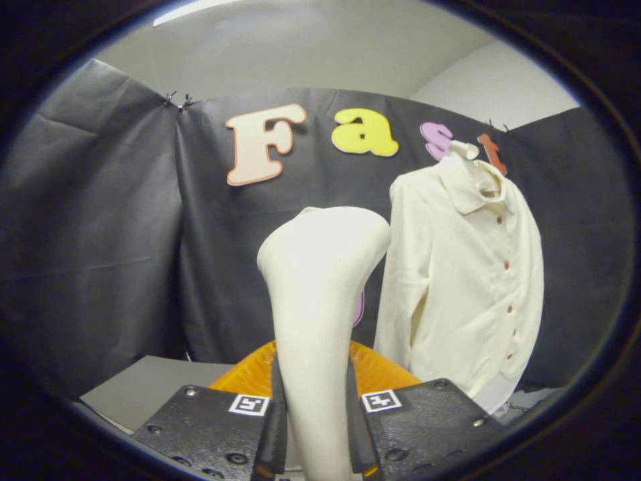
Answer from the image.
depth margin the point at [360, 206] over the point at [445, 216]: 33 cm
the point at [252, 376] depth: 8 cm
direct distance the point at [252, 376]–the point at [430, 379]: 31 cm
measured depth of the point at [386, 135]: 68 cm
farther object (the point at [430, 379] | the point at [421, 116]): The point at [421, 116]
